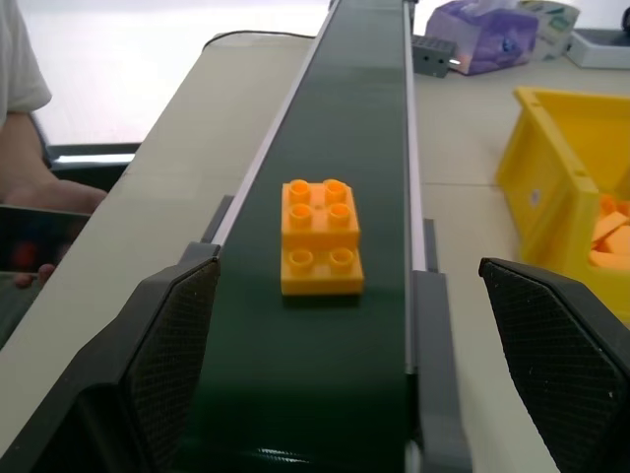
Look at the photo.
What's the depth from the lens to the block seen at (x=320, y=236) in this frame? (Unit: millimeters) About 150 millimeters.
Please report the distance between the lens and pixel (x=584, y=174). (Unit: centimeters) About 21 centimeters.
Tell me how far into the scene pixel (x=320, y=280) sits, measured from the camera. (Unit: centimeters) About 15 centimeters.
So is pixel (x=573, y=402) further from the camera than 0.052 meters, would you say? Yes.
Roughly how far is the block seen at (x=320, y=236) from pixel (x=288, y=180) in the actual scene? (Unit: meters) About 0.06 meters.
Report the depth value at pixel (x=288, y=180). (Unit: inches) About 8 inches.
